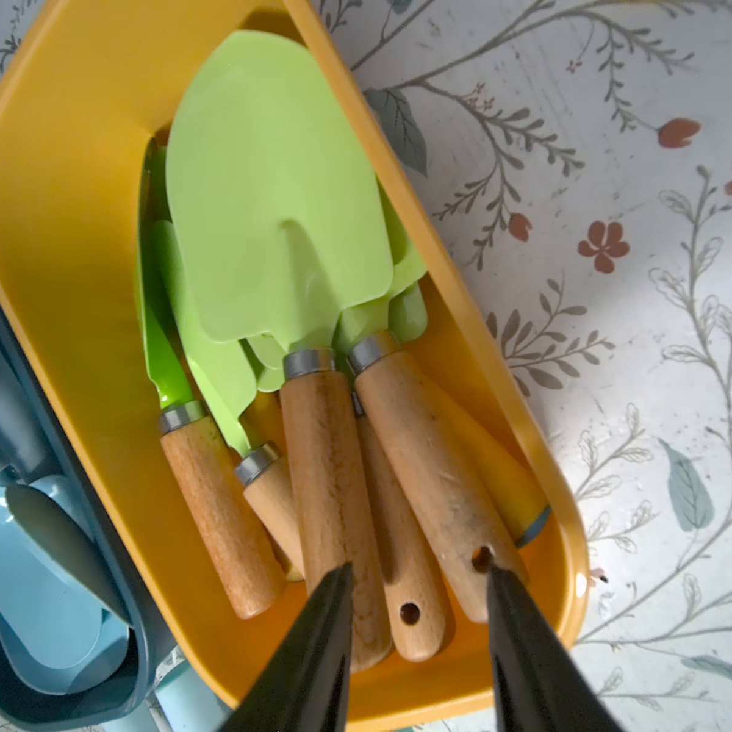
> Can you tell me if the yellow box located at (65, 254) is right or left of the green shovels located at (274, 209) in this shot?
(A) left
(B) right
(A) left
> Should the gripper be moved down or up in the picture so that it moves toward the green shovels located at (274, 209)?
(A) up
(B) down
(A) up
> Is 80mm forward too far, in the sense that the gripper's fingertips would go past the yellow box located at (65, 254)?
(A) Yes
(B) No
(B) No
